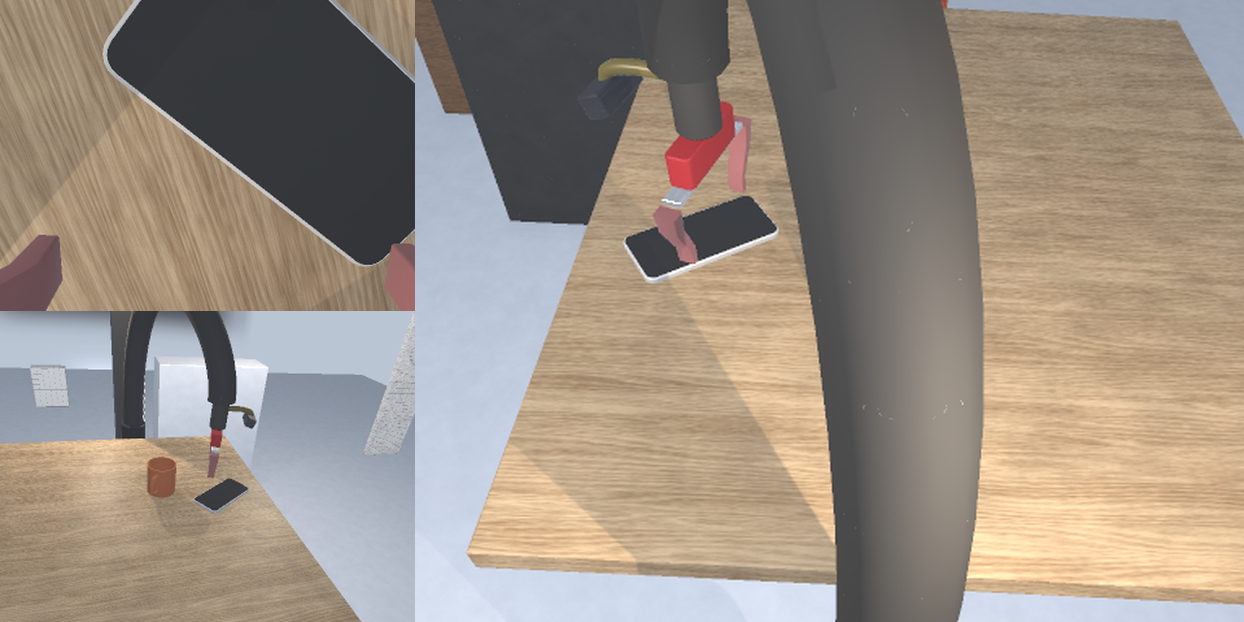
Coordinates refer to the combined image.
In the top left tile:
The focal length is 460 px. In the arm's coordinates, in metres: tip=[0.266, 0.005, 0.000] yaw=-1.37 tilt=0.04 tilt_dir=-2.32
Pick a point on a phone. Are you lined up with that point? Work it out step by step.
Phone: at (289, 89)
Going straight down, the gripper lands at: (213, 186)
Gap right in the image ≈ 0.029 m
Gap up in the image ≈ 0.046 m
Image right, in the arm's axes = (cos(yaw), sin(yaw)) = (cos(-1.37), sin(-1.37)) = (0.199, -0.980)
Image up, in the arm's axes = (-sin(yaw), cos(yaw)) = (0.980, 0.199)
Move = gap right * image right + gap up * image up = 0.029 * (0.199, -0.980) + 0.046 * (0.980, 0.199) = (0.051, -0.019) m
Goal = tip + move = (0.266, 0.005) + (0.051, -0.019) = (0.317, -0.014) m
Length of the move = sqrt(0.051^2 + (-0.019)^2) = 0.054 m
Lined up (within 0.02 m)? 0.054 >= 0.02, so no
